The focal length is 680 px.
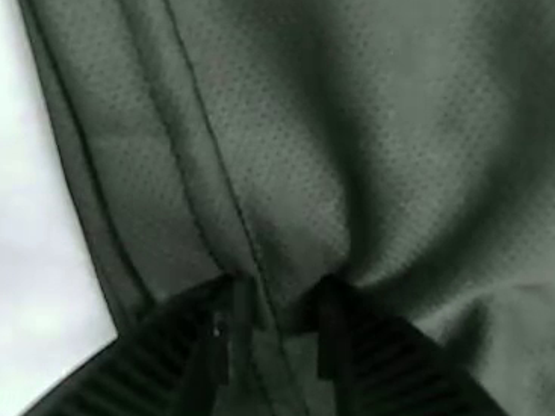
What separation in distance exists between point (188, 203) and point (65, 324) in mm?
35

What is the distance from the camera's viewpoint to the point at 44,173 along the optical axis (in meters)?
0.12

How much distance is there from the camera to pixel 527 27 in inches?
4.21

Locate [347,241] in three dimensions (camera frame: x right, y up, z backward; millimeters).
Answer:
(12, -6, -121)

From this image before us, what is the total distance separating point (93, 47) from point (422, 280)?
68 mm

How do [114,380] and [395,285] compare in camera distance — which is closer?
[114,380]

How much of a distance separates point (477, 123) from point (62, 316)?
3.23 inches

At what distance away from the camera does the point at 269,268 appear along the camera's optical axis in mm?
122

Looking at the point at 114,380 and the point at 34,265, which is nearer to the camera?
the point at 114,380

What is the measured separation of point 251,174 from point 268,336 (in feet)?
0.10

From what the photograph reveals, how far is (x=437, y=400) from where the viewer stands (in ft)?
0.30

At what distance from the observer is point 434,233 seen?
0.12 meters

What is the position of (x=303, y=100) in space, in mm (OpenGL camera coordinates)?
(4, 18, -112)

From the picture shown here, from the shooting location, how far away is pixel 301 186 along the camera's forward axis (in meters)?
0.12

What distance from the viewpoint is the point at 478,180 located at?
11.5 centimetres

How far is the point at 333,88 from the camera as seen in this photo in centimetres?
11.0

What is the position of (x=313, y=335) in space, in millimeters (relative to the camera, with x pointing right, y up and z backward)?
(7, -23, -127)

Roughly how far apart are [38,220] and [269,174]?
0.139 feet

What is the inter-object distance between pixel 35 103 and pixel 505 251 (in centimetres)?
8.2

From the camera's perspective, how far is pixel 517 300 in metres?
0.12
